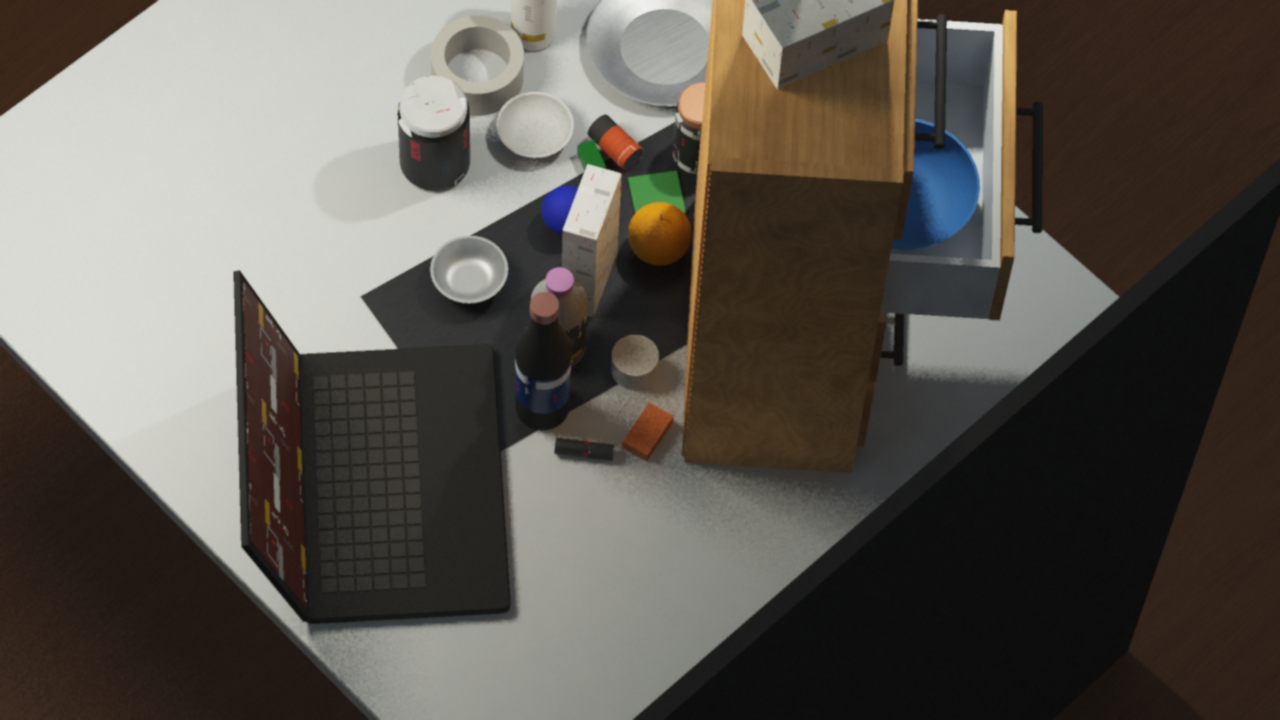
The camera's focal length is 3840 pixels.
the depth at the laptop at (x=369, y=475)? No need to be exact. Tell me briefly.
The camera depth at the laptop at (x=369, y=475) is 4.2 m.
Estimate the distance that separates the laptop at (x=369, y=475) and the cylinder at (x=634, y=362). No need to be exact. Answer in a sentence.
Between the laptop at (x=369, y=475) and the cylinder at (x=634, y=362), the distance is 0.3 m.
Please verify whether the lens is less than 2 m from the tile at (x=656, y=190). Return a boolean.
False
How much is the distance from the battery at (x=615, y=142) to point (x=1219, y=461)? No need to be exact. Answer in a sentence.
Between the battery at (x=615, y=142) and point (x=1219, y=461), the distance is 1.1 m.
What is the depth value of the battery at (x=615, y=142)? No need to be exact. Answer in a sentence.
As far as I can tell, the battery at (x=615, y=142) is 4.4 m from the camera.
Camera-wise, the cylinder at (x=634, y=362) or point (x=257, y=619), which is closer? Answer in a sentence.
Of the cylinder at (x=634, y=362) and point (x=257, y=619), the shallower in depth is the cylinder at (x=634, y=362).
